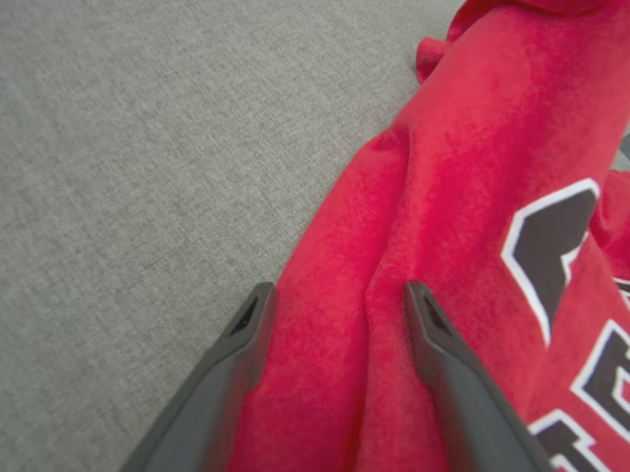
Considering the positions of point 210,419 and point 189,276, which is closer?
point 210,419

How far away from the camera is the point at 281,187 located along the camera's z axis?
4.41 inches

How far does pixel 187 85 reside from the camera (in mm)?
123

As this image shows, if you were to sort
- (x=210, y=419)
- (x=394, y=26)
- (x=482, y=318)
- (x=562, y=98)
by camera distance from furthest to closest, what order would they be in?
1. (x=394, y=26)
2. (x=562, y=98)
3. (x=482, y=318)
4. (x=210, y=419)

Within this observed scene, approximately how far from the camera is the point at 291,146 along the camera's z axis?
0.120 m

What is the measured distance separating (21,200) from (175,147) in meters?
0.045

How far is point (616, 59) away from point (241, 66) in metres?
0.132

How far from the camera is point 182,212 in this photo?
10.2cm

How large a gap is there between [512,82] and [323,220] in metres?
0.085

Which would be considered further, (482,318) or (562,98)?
(562,98)

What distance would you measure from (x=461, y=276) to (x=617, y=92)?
0.257 feet

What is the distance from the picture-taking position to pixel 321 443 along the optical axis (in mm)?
78

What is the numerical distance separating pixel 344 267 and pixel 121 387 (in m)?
0.067

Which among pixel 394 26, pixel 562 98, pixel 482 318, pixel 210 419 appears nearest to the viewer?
pixel 210 419

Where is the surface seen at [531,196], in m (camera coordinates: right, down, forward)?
(0.062, -0.012, 0.090)

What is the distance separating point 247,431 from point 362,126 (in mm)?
114

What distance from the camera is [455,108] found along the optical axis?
0.372 ft

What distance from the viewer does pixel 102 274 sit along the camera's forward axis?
0.297 feet

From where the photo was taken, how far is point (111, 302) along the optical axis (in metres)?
0.088

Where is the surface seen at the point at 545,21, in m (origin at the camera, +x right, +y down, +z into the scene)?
(0.092, -0.086, 0.126)

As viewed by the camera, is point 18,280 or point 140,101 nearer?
point 18,280

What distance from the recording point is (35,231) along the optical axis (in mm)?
93

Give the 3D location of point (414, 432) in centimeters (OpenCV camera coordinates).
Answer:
(2.4, 4.8, 7.3)
